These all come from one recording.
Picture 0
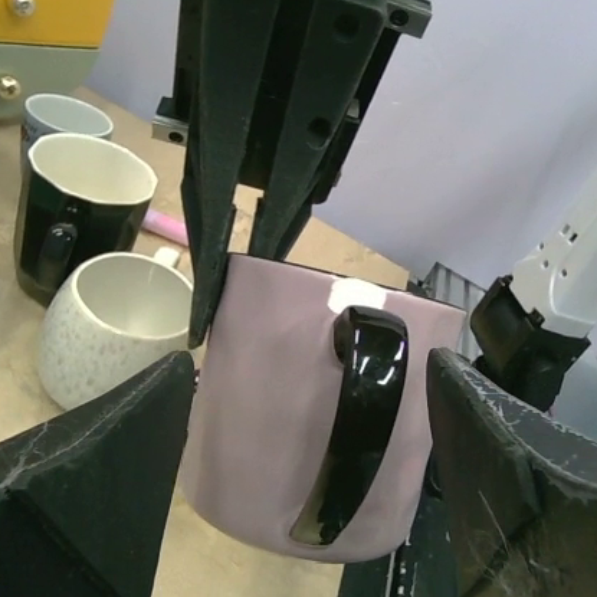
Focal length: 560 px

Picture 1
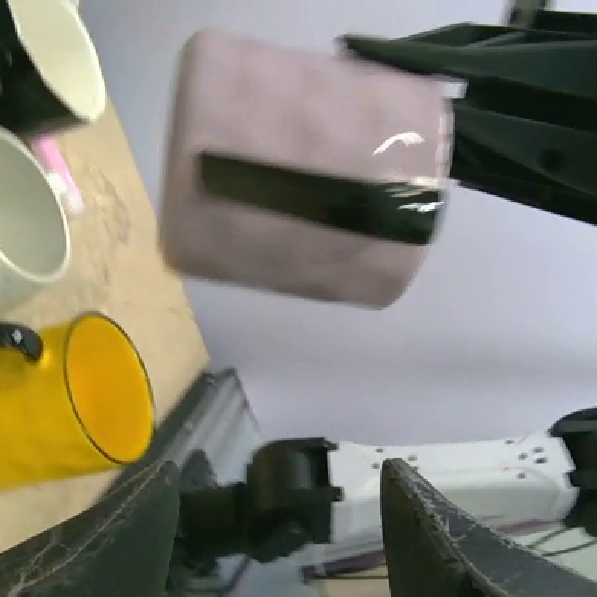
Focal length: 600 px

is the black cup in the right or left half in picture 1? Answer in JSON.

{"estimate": "left"}

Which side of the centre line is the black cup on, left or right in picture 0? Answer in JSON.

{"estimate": "left"}

